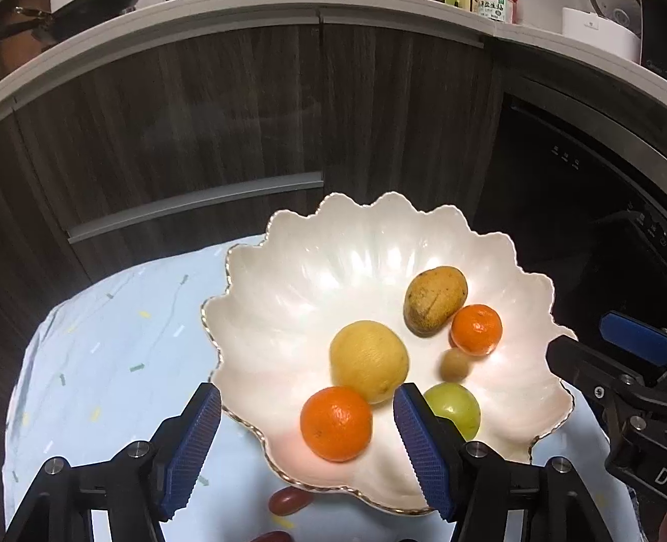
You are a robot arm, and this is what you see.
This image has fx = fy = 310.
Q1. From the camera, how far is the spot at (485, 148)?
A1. Roughly 65.2 cm from the viewpoint.

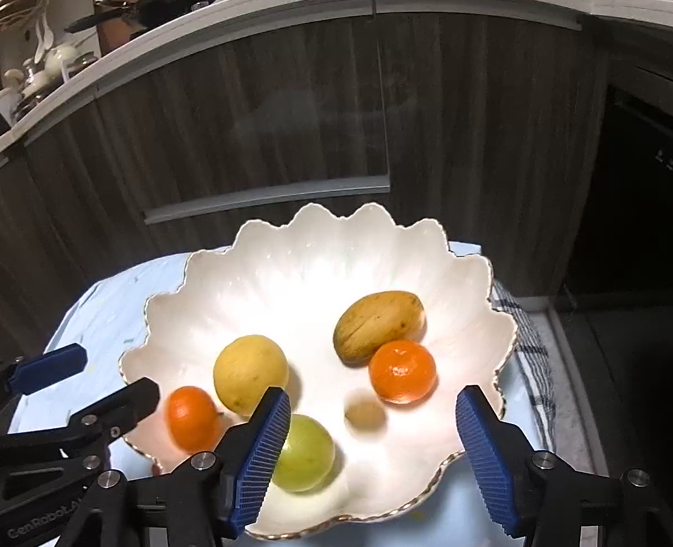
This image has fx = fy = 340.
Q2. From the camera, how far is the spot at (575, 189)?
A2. Roughly 57.5 cm from the viewpoint.

